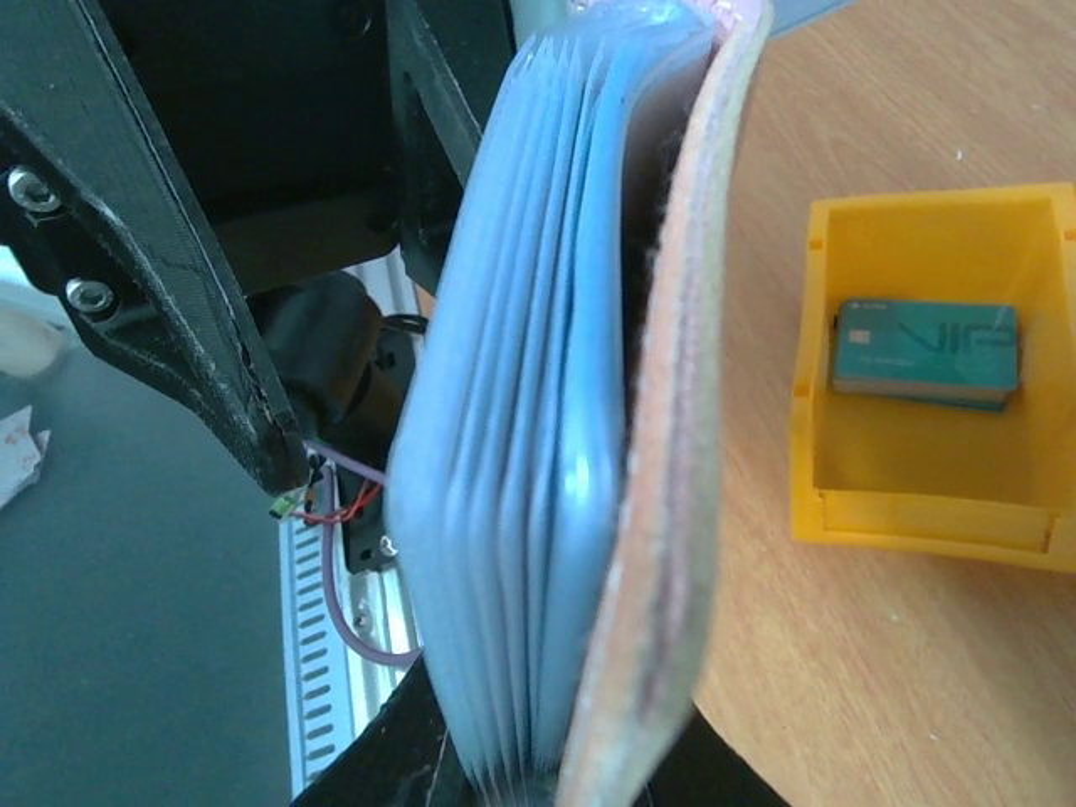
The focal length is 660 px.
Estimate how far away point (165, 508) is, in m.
0.508
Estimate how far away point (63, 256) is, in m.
0.113
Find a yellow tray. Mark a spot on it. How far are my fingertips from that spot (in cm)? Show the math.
Where the fingertips would meet: pixel (537, 633), depth ≈ 9.5 cm
Yellow tray: pixel (891, 474), depth ≈ 35.0 cm
Ahead = object depth − fingertip depth = 35.0 − 9.5 = 25.5 cm
Right of the fingertips ≈ 19.1 cm
Down from the fingertips ≈ 0.7 cm
Total distance = √(ahead² + right² + down²) = √(25.5² + 19.1² + 0.7²) = 31.9 cm
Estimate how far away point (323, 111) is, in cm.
13.1
